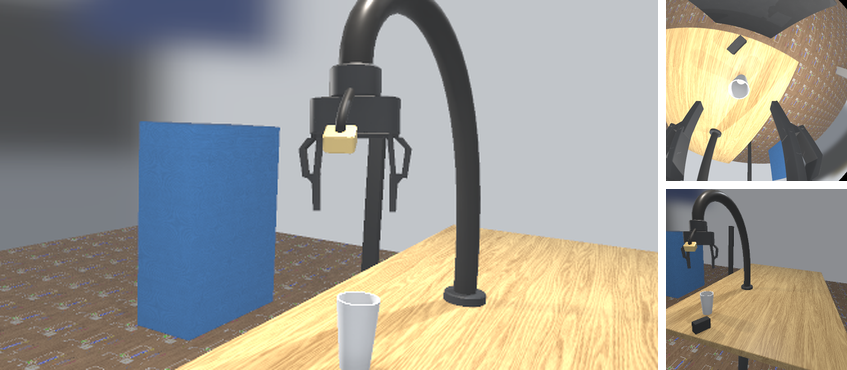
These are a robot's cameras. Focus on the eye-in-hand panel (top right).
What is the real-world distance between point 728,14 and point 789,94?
1.584 metres

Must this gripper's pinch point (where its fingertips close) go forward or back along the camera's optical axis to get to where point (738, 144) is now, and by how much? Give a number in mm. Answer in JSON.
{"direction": "forward", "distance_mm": 460}

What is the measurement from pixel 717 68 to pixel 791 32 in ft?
4.481

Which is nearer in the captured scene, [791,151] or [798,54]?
[791,151]

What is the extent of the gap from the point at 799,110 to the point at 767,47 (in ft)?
6.067

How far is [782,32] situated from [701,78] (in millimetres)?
1327

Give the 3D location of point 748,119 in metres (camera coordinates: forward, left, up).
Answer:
(0.440, 0.043, -0.164)

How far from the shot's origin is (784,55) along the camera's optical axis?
0.317 meters

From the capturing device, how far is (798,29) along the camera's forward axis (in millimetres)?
1005

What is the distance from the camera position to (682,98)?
34.6 cm

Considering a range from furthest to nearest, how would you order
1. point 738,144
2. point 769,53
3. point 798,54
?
point 798,54
point 738,144
point 769,53

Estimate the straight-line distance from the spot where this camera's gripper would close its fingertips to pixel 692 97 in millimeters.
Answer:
404

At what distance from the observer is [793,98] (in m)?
1.559

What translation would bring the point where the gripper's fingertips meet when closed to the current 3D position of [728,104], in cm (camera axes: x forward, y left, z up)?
(28.2, 11.3, -5.1)

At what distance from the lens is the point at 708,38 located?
24.9 cm

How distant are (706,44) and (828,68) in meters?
2.269

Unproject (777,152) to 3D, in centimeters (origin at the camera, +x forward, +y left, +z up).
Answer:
(198.4, -73.8, -195.0)

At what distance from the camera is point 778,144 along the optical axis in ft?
7.153

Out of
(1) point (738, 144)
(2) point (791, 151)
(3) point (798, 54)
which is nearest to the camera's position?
(2) point (791, 151)

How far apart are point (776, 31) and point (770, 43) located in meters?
0.380

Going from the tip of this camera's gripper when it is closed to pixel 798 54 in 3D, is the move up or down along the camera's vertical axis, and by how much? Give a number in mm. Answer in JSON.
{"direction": "up", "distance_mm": 632}

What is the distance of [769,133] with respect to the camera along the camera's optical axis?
1966mm

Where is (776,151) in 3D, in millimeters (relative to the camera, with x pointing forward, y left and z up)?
(2057, -716, -1960)

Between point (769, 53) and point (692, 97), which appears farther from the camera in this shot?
point (692, 97)

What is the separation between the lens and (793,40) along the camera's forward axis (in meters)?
1.093

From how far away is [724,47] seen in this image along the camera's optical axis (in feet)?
0.905

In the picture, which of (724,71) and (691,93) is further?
(691,93)
